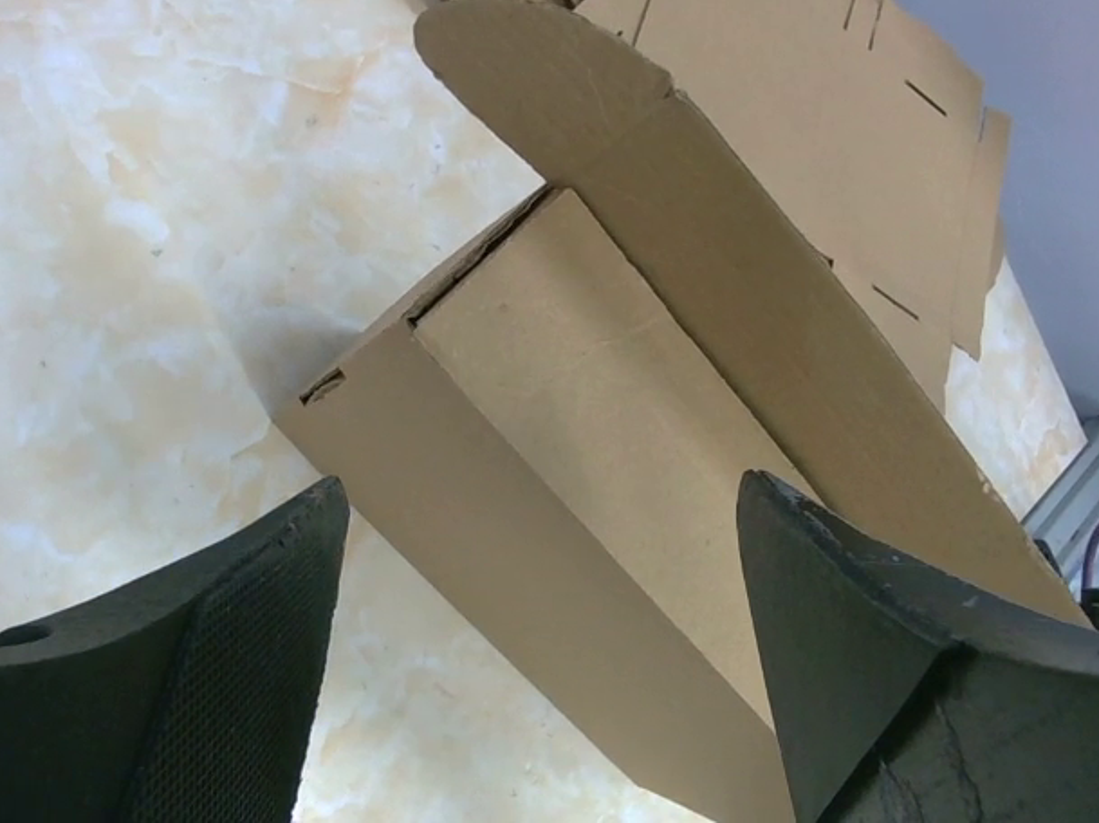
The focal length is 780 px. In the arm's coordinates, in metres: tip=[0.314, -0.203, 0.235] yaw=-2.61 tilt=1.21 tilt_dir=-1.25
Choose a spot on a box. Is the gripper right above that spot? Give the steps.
Box: at (637, 352)
Spot straight below the gripper: (296, 563)
Error right in the image ≈ 0.044 m
Error up in the image ≈ 0.045 m
Image right, in the arm's axes = (cos(yaw), sin(yaw)) = (cos(-2.61), sin(-2.61)) = (-0.862, -0.507)
Image up, in the arm's axes = (-sin(yaw), cos(yaw)) = (0.507, -0.862)
Move = error right · image right + error up · image up = 0.044 · (-0.862, -0.507) + 0.045 · (0.507, -0.862) = (-0.015, -0.061) m
Target = tip + move = (0.314, -0.203) + (-0.015, -0.061) = (0.299, -0.264) m
Length of the move = √((-0.015)² + (-0.061)²) = 0.063 m
Lined up (within 0.02 m)? 0.063 ≥ 0.02, so no
